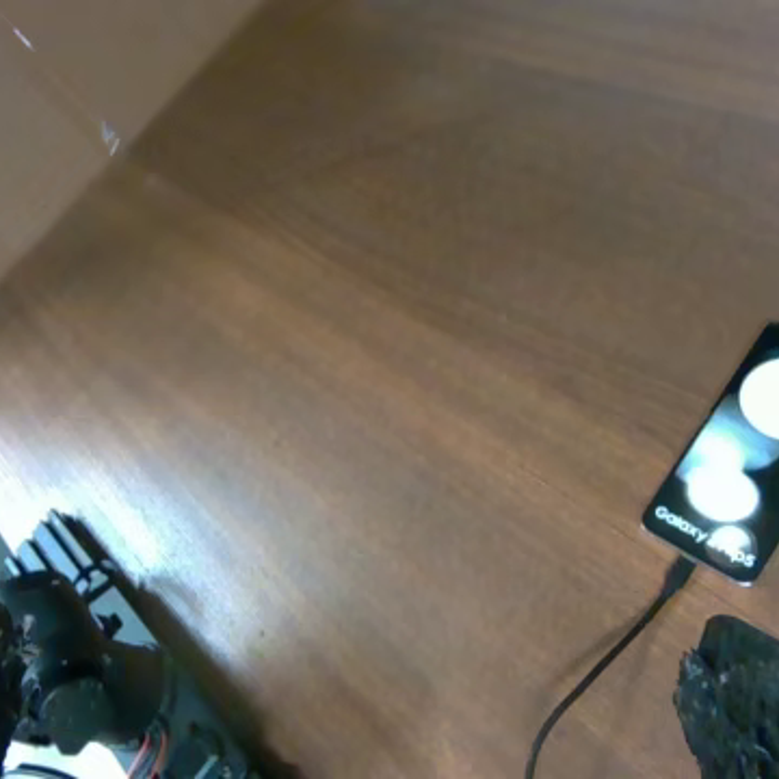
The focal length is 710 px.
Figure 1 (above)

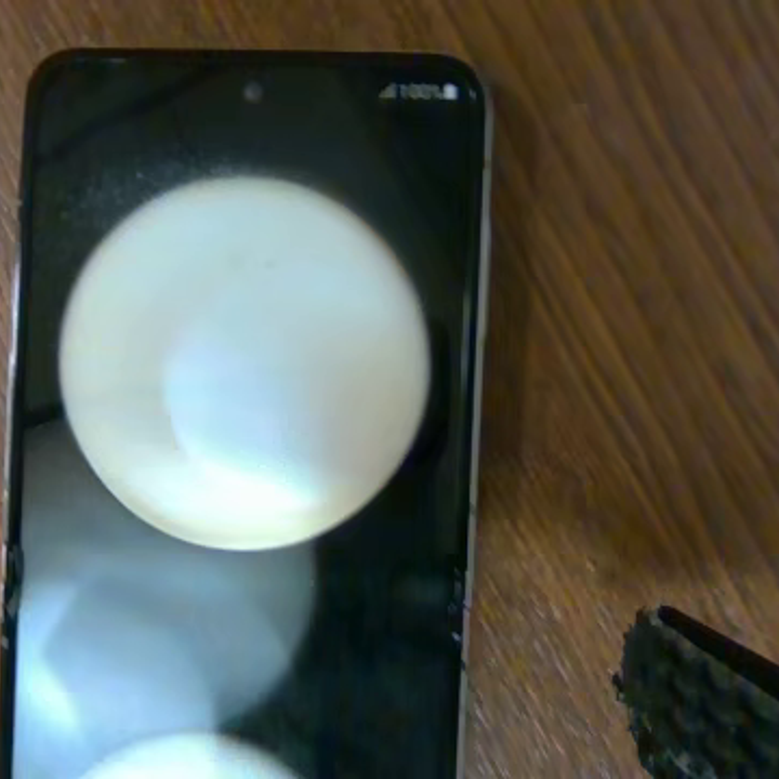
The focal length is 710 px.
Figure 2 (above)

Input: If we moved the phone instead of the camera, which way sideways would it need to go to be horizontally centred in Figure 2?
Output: Right
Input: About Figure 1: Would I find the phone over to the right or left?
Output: Right
